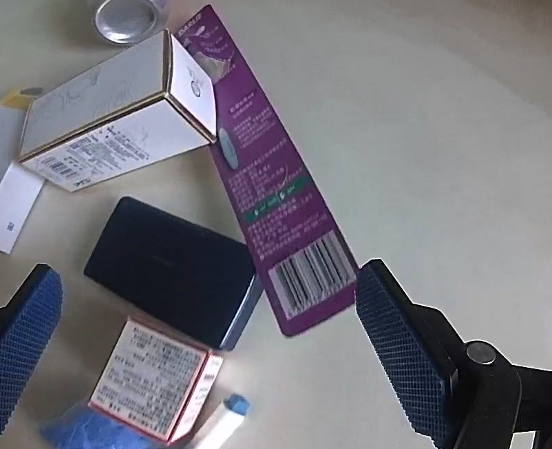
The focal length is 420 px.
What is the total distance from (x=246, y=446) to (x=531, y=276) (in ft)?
0.51

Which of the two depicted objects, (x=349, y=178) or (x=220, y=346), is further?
(x=349, y=178)

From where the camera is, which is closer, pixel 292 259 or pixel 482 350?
pixel 482 350

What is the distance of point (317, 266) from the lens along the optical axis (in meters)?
0.17

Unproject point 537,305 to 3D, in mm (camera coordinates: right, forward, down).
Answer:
(128, 175, 44)

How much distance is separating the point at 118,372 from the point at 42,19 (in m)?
0.36

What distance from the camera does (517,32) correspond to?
22.6 cm

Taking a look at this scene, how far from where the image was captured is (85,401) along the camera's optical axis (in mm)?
184

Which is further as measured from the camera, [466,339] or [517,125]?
[517,125]

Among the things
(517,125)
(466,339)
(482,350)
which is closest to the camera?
(482,350)

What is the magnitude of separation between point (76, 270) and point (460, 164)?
22.2 cm

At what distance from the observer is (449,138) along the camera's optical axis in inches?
8.41

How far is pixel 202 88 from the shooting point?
21.5 cm

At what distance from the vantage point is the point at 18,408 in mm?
200

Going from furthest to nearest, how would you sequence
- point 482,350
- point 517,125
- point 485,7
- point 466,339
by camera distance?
point 485,7
point 517,125
point 466,339
point 482,350

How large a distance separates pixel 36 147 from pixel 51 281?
0.14 metres

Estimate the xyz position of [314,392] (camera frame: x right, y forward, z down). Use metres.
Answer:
(0.020, 0.184, 0.077)

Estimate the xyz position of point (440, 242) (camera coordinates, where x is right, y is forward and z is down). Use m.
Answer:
(0.080, 0.197, 0.011)

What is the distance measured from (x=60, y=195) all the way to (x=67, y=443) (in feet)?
0.52

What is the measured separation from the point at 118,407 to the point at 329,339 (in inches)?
3.83

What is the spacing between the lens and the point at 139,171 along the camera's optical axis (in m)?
0.24

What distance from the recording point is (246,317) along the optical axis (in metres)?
0.20

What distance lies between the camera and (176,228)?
20.2 cm
